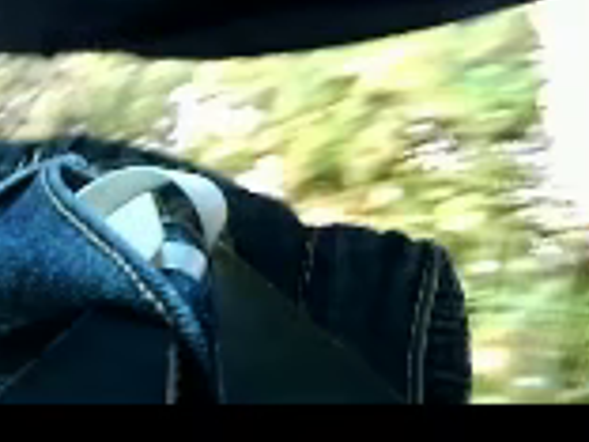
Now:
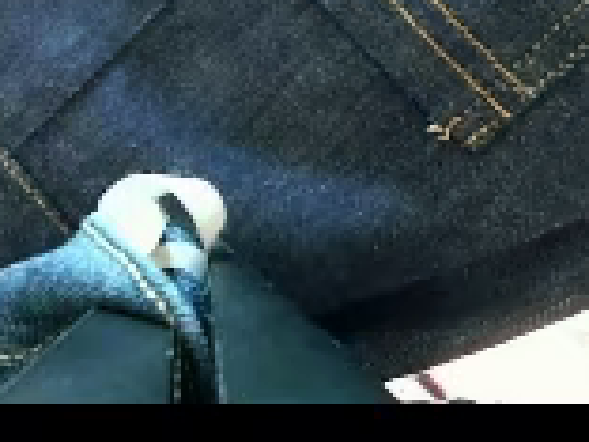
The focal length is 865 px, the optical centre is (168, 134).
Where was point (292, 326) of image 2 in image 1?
on the gripper
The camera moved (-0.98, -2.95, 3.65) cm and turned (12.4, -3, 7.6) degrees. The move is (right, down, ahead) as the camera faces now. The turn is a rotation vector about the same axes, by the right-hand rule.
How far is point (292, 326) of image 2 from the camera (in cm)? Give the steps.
Same point in image 1: it moves with the camera, so can't triangulate
Estimated depth ≈ 15.1 cm
